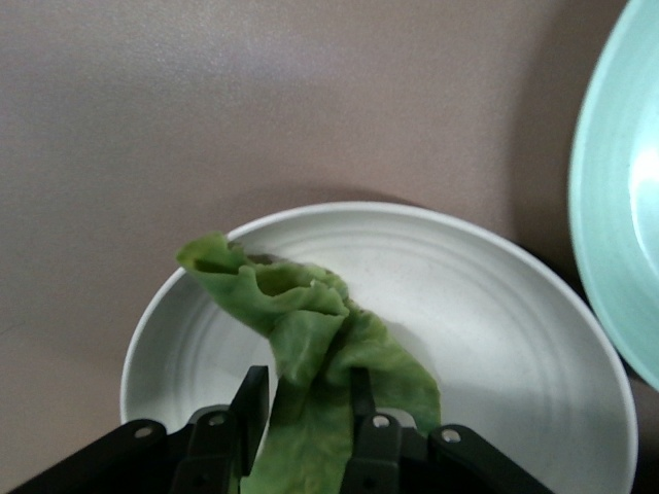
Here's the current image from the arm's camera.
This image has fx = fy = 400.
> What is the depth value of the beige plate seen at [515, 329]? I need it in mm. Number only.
145
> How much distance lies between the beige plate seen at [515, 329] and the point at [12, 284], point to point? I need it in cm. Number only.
22.2
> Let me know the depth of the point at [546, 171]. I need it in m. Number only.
0.143
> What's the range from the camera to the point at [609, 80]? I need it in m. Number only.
0.110
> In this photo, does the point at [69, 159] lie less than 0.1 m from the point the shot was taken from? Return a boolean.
false
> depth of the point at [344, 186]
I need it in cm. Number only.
15.4
